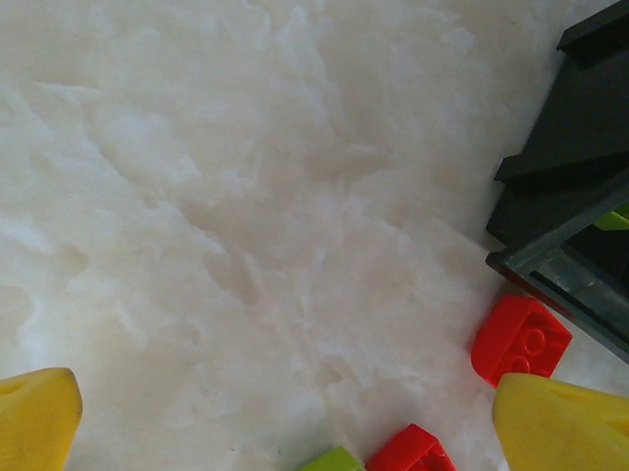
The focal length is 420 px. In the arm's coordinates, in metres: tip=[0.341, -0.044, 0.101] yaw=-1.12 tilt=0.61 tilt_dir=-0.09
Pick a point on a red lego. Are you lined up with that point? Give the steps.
Red lego: pixel (521, 338)
Where the gripper would land if it went straight down: (214, 332)
Error right in the picture ≈ 0.145 m
Error up in the picture ≈ -0.006 m
Picture right, in the arm's axes = (cos(yaw), sin(yaw)) = (cos(-1.12), sin(-1.12)) = (0.436, -0.900)
Picture up, in the arm's axes = (-sin(yaw), cos(yaw)) = (0.900, 0.436)
Move = error right × picture right + error up × picture up = 0.145 × (0.436, -0.900) + (-0.006) × (0.900, 0.436) = (0.058, -0.133) m
New position = tip + move = (0.341, -0.044) + (0.058, -0.133) = (0.399, -0.177) m
Distance to move = √(0.058² + (-0.133)²) = 0.145 m
Lined up (within 0.02 m)? 0.145 ≥ 0.02, so no
